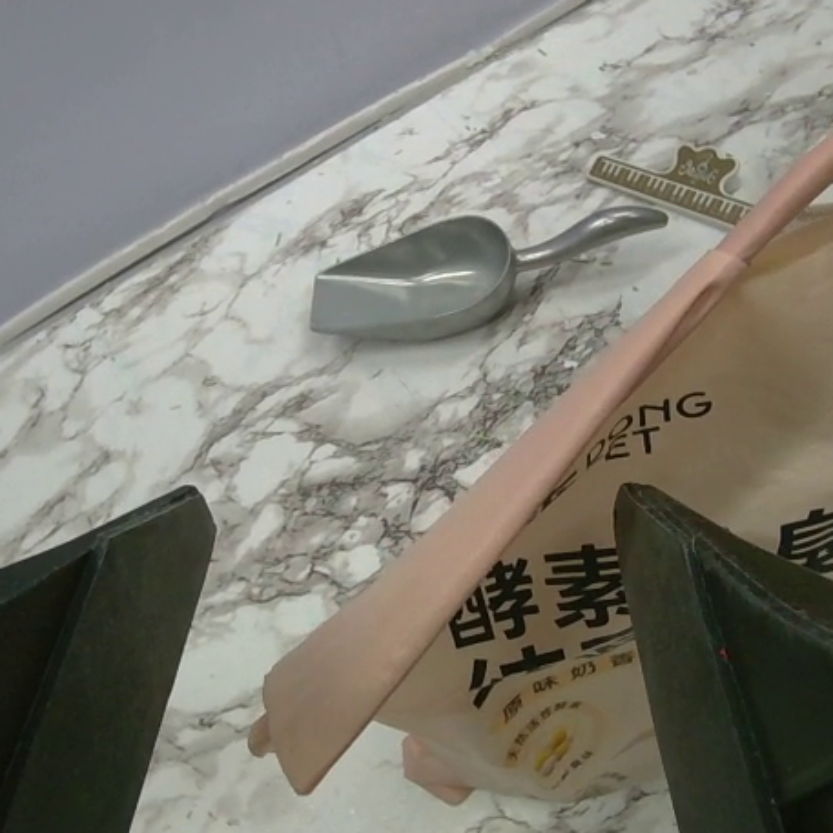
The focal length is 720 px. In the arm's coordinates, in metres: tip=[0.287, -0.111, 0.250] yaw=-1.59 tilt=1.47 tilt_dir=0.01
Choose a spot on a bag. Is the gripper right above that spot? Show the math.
Bag: pixel (806, 420)
Going straight down, the gripper lands at: (563, 715)
Error right in the picture ≈ 0.084 m
Error up in the picture ≈ 0.017 m
Picture right, in the arm's axes = (cos(yaw), sin(yaw)) = (cos(-1.59), sin(-1.59)) = (-0.019, -1.000)
Picture up, in the arm's axes = (-sin(yaw), cos(yaw)) = (1.000, -0.019)
Move = error right × picture right + error up × picture up = 0.084 × (-0.019, -1.000) + 0.017 × (1.000, -0.019) = (0.015, -0.084) m
Target = tip + move = (0.287, -0.111) + (0.015, -0.084) = (0.302, -0.195) m
Length of the move = √(0.015² + (-0.084)²) = 0.085 m
Lined up (within 0.02 m)? 0.085 ≥ 0.02, so no
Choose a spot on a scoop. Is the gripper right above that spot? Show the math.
Scoop: pixel (436, 283)
Going straight down, the gripper lands at: (563, 715)
Error right in the picture ≈ -0.059 m
Error up in the picture ≈ 0.284 m
Picture right, in the arm's axes = (cos(yaw), sin(yaw)) = (cos(-1.59), sin(-1.59)) = (-0.019, -1.000)
Picture up, in the arm's axes = (-sin(yaw), cos(yaw)) = (1.000, -0.019)
Move = error right × picture right + error up × picture up = -0.059 × (-0.019, -1.000) + 0.284 × (1.000, -0.019) = (0.285, 0.054) m
Target = tip + move = (0.287, -0.111) + (0.285, 0.054) = (0.572, -0.057) m
Length of the move = √(0.285² + 0.054²) = 0.290 m
Lined up (within 0.02 m)? 0.290 ≥ 0.02, so no
